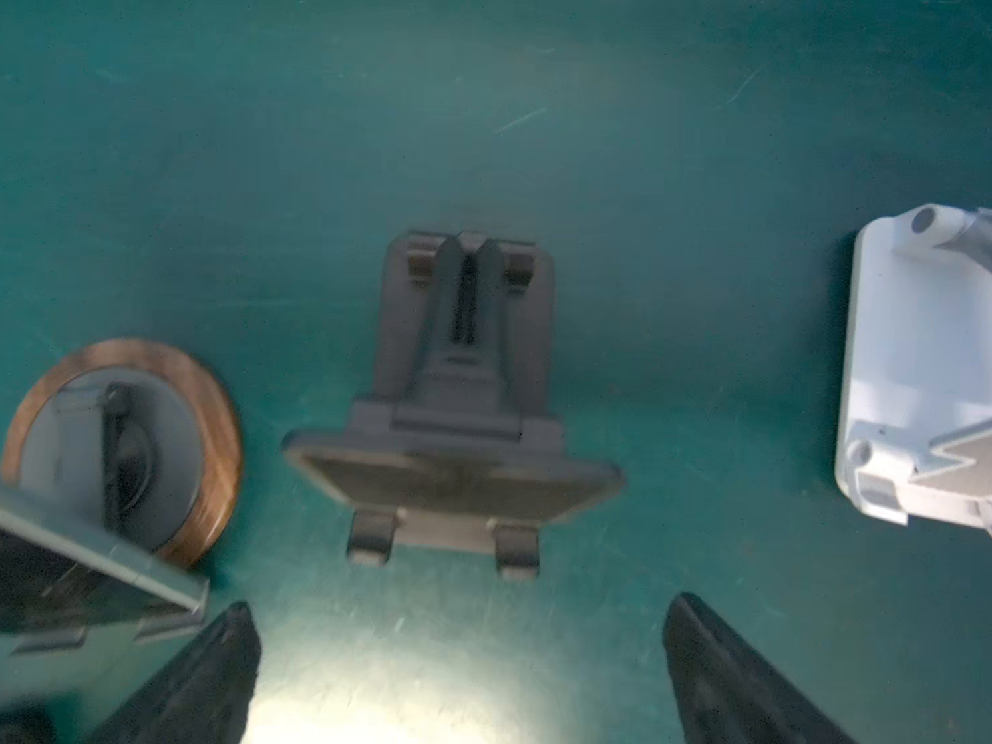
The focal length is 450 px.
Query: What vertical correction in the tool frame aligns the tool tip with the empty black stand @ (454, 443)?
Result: The gripper should go 1.6 inches up.
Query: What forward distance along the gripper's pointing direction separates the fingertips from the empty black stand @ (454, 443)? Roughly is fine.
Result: Roughly 1 centimetre.
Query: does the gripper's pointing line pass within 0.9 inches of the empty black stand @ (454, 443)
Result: nope
